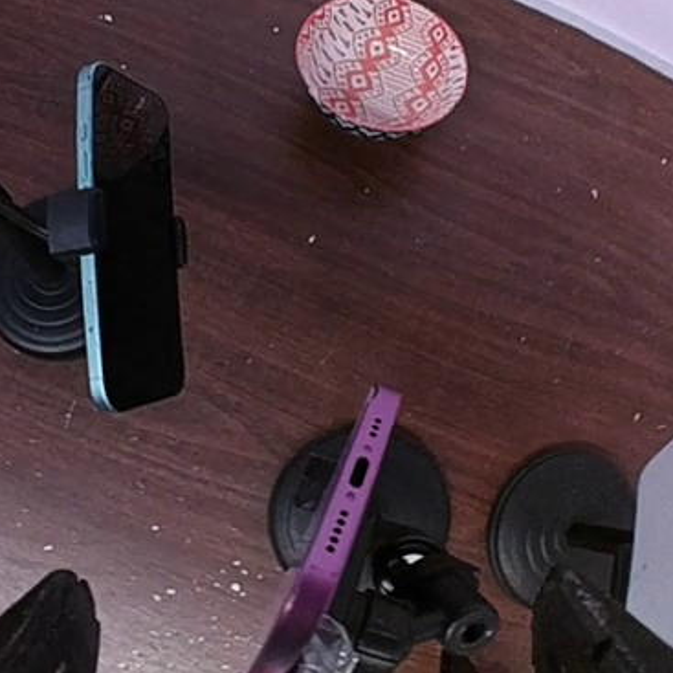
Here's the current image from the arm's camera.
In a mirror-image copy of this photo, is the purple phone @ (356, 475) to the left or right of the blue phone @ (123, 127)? left
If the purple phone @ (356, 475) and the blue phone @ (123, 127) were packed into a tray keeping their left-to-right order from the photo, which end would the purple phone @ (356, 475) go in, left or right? right
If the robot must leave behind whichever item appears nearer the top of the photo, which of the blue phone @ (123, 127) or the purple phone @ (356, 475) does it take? the purple phone
